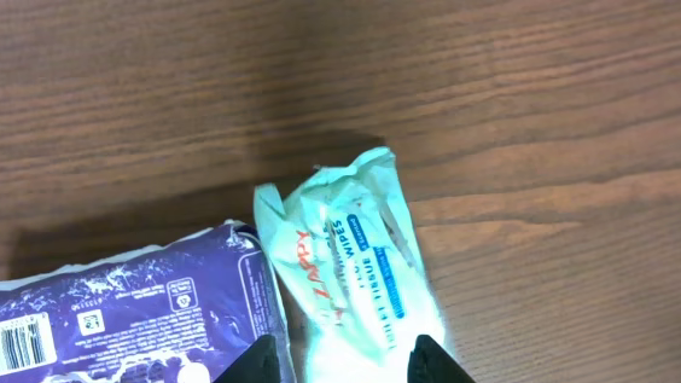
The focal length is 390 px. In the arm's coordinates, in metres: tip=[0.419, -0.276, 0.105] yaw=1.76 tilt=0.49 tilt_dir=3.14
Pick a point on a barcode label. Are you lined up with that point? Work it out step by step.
Barcode label: pixel (7, 346)
Going straight down, the gripper lands at: (323, 304)
Error right in the picture ~ -0.112 m
Error up in the picture ~ -0.012 m
Picture right, in the arm's axes = (cos(yaw), sin(yaw)) = (cos(1.76), sin(1.76)) = (-0.188, 0.982)
Picture up, in the arm's axes = (-sin(yaw), cos(yaw)) = (-0.982, -0.188)
Move = error right * picture right + error up * picture up = -0.112 * (-0.188, 0.982) + (-0.012) * (-0.982, -0.188) = (0.033, -0.108) m
Goal = tip + move = (0.419, -0.276) + (0.033, -0.108) = (0.452, -0.384) m
Distance to move = sqrt(0.033**2 + (-0.108)**2) = 0.113 m
Lined up (within 0.02 m)? 0.113 >= 0.02, so no
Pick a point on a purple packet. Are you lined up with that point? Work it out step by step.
Purple packet: pixel (91, 349)
Going straight down, the gripper lands at: (323, 304)
Error right in the picture ~ -0.084 m
Error up in the picture ~ -0.013 m
Picture right, in the arm's axes = (cos(yaw), sin(yaw)) = (cos(1.76), sin(1.76)) = (-0.188, 0.982)
Picture up, in the arm's axes = (-sin(yaw), cos(yaw)) = (-0.982, -0.188)
Move = error right * picture right + error up * picture up = -0.084 * (-0.188, 0.982) + (-0.013) * (-0.982, -0.188) = (0.029, -0.080) m
Goal = tip + move = (0.419, -0.276) + (0.029, -0.080) = (0.448, -0.356) m
Distance to move = sqrt(0.029**2 + (-0.080)**2) = 0.085 m
Lined up (within 0.02 m)? 0.085 >= 0.02, so no
